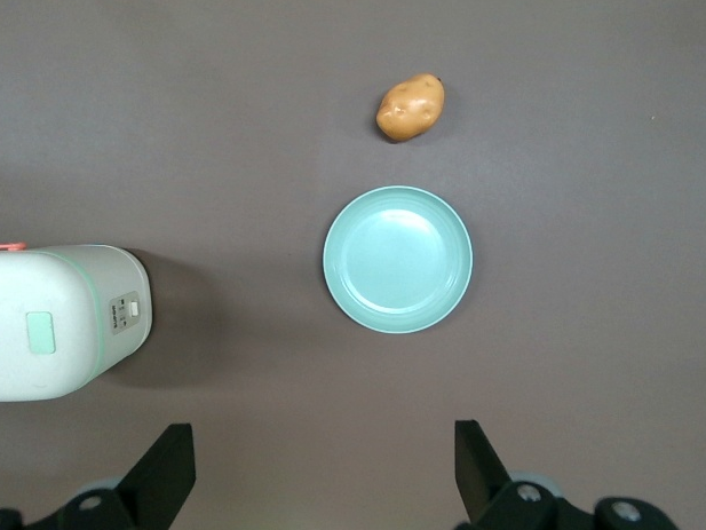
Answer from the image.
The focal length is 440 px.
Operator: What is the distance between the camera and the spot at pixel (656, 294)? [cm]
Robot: That's 60.2 cm.
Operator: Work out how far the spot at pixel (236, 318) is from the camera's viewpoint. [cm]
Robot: Maybe 63.1 cm.
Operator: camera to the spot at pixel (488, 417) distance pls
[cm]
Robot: Its depth is about 63.3 cm.
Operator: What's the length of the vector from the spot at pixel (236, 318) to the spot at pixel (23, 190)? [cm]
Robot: Approximately 35.1 cm.
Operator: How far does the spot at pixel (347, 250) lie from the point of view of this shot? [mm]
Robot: Somewhere near 603 mm.
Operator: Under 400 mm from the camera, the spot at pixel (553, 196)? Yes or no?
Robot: no
